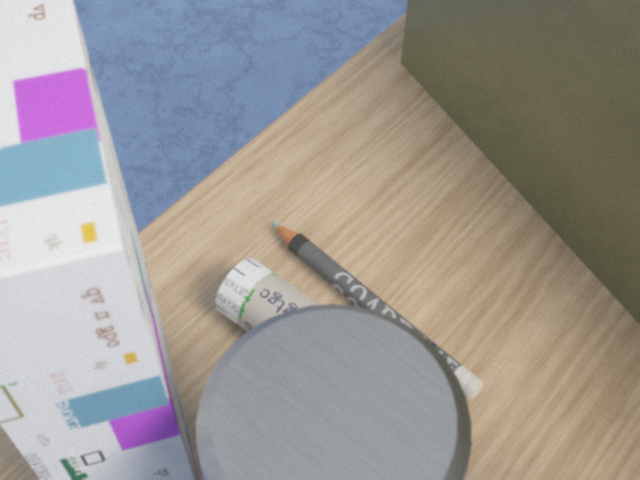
I want to know how far the spot at pixel [399, 145] is from the camera. Give it in centimeters.
=> 41.4 centimeters
How long would a straight line from the spot at pixel [259, 355] to the spot at pixel [488, 22] be in centimeters?
=> 21.8 centimeters
How far into the scene is the spot at pixel [333, 265], counting from the camera in centimeters?
=> 35.9 centimeters
In terms of depth, which comes first from the camera: the spot at pixel [71, 271] or the spot at pixel [259, 355]?
=> the spot at pixel [71, 271]
Compute the depth of the spot at pixel [488, 22] in camera coordinates. Give it in centimeters.
=> 36.3 centimeters
Tell me the distance from the viewpoint to the spot at pixel [128, 289]. Give it in centimeters.
=> 17.0 centimeters
how far the spot at pixel [165, 432] from the spot at pixel [333, 265]
Give it in centimeters.
=> 14.7 centimeters
